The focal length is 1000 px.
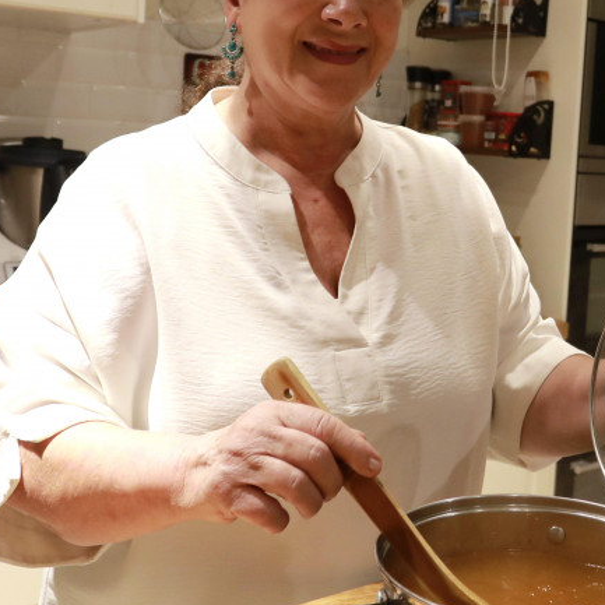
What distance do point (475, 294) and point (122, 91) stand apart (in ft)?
5.31

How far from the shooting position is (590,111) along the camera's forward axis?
2.65 meters

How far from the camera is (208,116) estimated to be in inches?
45.4

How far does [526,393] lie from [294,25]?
1.71ft

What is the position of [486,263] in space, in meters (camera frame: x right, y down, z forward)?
(0.23, -0.05, 1.22)

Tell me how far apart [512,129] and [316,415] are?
220cm

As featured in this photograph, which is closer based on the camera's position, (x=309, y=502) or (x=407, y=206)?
(x=309, y=502)

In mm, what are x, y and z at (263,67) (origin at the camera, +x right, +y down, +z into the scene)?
(-44, -267, 1123)

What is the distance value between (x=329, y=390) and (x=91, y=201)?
316 mm

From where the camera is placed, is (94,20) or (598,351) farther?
(94,20)

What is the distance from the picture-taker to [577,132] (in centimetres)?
264

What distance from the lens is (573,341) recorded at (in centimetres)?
273

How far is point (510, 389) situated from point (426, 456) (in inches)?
6.1

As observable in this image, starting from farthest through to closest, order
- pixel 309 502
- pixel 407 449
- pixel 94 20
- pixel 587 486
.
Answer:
pixel 587 486 > pixel 94 20 > pixel 407 449 > pixel 309 502

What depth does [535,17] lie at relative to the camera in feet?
8.77

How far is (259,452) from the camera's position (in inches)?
28.8

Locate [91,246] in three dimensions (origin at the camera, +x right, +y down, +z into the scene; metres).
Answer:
(-0.21, -0.06, 1.02)

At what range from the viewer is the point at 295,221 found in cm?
111

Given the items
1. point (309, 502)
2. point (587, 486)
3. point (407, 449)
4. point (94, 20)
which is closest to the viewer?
point (309, 502)

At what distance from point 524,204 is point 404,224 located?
1.73 meters

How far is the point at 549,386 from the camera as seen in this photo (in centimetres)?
121

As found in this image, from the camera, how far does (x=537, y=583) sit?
765mm
